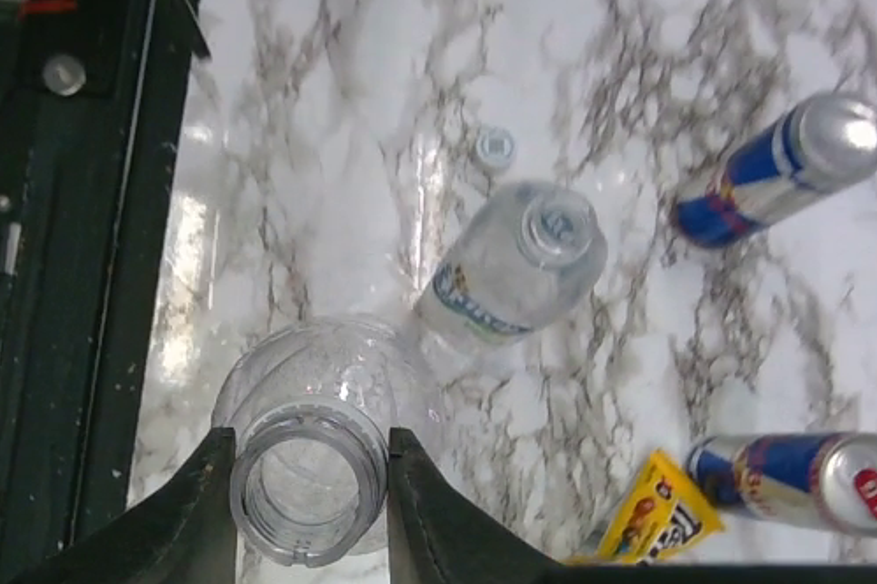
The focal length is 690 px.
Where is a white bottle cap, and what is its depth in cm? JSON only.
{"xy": [494, 148], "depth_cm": 49.1}
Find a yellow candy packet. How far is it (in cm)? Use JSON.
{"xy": [666, 514], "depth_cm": 43.2}
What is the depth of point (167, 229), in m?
0.480
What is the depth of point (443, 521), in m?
0.093
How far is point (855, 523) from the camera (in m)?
0.334
